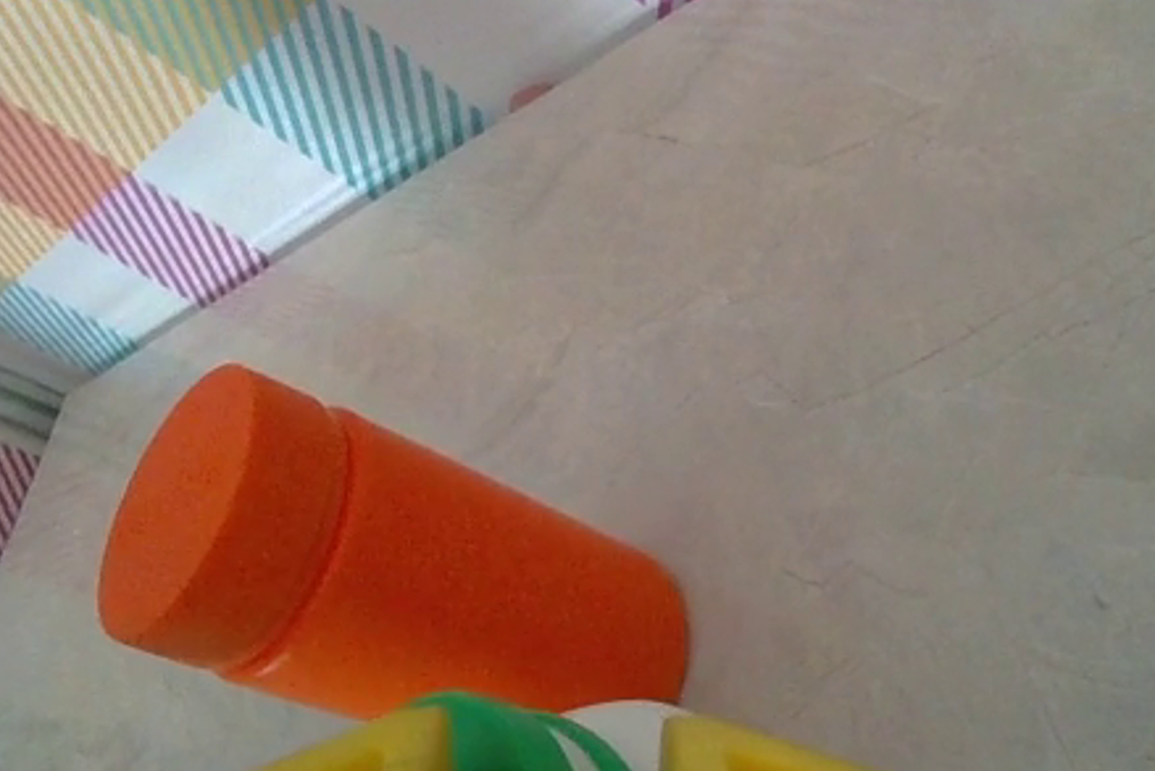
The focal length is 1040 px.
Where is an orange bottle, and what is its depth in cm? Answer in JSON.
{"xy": [401, 567], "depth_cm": 17.5}
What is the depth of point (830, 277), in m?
0.237
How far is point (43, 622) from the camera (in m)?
0.554
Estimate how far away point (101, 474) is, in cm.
58.5
